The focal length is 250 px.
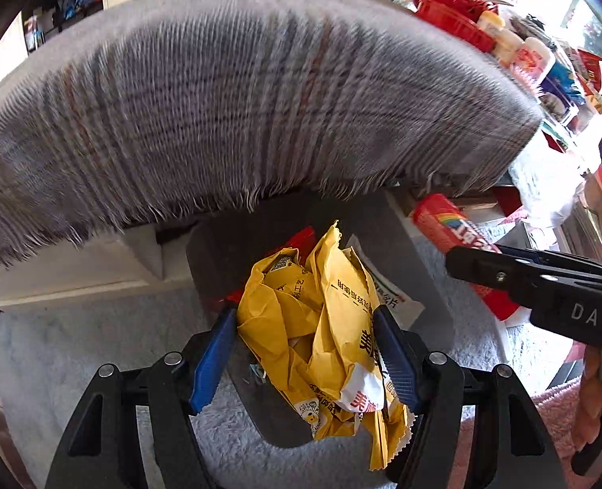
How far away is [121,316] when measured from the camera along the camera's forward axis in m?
0.329

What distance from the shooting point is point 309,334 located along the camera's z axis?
0.312 feet

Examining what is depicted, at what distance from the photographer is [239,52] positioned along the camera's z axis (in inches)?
3.09

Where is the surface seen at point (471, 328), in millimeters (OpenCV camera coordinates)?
(386, 190, 439)

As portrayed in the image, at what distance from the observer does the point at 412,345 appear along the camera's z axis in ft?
0.262

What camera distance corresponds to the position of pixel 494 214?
0.553 meters

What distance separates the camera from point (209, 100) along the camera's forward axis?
0.097 meters

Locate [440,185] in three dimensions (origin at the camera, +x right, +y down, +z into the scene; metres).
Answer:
(0.152, -0.065, 0.233)

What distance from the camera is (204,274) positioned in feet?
0.571

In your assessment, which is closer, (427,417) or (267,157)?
(427,417)

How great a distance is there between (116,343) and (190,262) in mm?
314

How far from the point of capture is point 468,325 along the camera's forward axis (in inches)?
17.35

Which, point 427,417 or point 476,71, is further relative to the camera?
point 476,71

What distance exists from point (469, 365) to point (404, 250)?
1.394ft

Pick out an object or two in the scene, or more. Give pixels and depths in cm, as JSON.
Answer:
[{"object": "dark bin", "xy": [210, 253], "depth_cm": 18.2}, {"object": "grey blanket", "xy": [246, 101], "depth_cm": 10.5}, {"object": "crumpled yellow wrapper", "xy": [326, 325], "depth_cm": 8.8}]

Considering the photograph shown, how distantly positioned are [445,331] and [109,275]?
433 millimetres

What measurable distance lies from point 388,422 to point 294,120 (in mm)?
160
